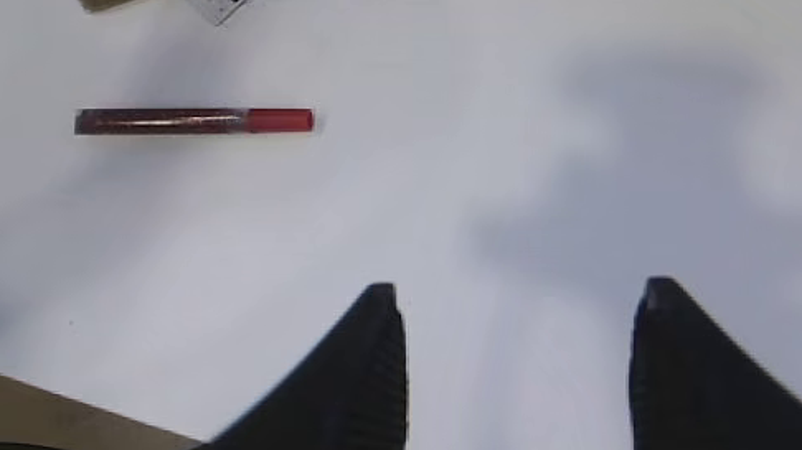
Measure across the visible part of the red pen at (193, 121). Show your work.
True span ≈ 13.2 cm
Opposite edges: (75, 121), (312, 121)
Apparent span = 312 - 75 = 237 px
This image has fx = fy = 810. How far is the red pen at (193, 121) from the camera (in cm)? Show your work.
Depth = focal length × true span / apparent span = 810 × 13.2 / 237 = 45.1 cm
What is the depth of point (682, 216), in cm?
41.2
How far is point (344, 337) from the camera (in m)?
0.099
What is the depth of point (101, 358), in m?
0.416
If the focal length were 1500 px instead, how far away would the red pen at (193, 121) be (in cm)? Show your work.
Depth = focal length × true span / apparent span = 1500 × 13.2 / 237 = 83.5 cm
